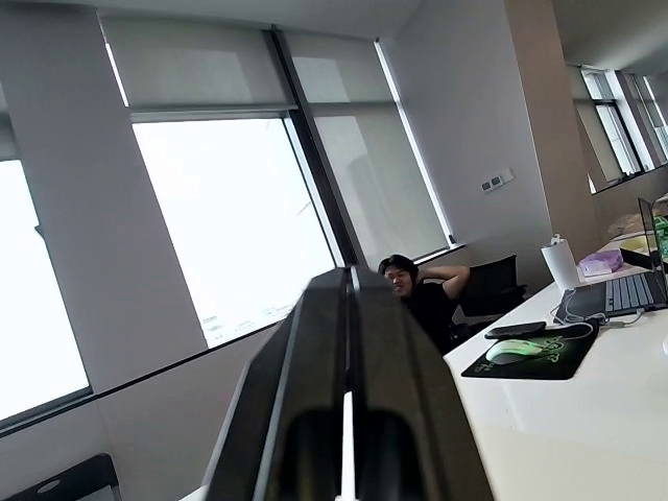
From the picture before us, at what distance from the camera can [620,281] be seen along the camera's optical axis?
885mm

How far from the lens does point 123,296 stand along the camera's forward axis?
1475mm

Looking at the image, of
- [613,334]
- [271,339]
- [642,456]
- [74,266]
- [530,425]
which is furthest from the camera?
[74,266]

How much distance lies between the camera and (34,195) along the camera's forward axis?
54.57 inches

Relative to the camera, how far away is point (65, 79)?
1491mm

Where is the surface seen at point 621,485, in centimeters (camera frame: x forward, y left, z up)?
(31.6, -28.9, -22.6)

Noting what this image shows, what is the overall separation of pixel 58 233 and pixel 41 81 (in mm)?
724

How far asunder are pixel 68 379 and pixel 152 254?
0.642 meters

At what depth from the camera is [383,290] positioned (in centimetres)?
7.7

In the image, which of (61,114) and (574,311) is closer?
(574,311)

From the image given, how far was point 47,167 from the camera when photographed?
141.8 centimetres

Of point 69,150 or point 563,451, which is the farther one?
point 69,150

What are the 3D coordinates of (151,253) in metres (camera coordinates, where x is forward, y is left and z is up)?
(1.559, 0.921, 0.060)

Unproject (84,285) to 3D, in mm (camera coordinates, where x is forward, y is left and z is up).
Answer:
(1416, 1140, -90)

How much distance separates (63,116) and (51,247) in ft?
2.054

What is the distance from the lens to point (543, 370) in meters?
0.620

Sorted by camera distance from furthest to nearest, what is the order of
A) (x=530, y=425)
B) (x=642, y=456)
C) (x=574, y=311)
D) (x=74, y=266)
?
(x=74, y=266) → (x=574, y=311) → (x=530, y=425) → (x=642, y=456)

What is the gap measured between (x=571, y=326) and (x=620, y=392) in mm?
337

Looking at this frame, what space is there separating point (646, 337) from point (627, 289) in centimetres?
29.3

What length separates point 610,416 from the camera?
1.384ft

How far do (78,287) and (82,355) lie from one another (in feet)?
0.975

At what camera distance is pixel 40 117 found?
1.427 metres
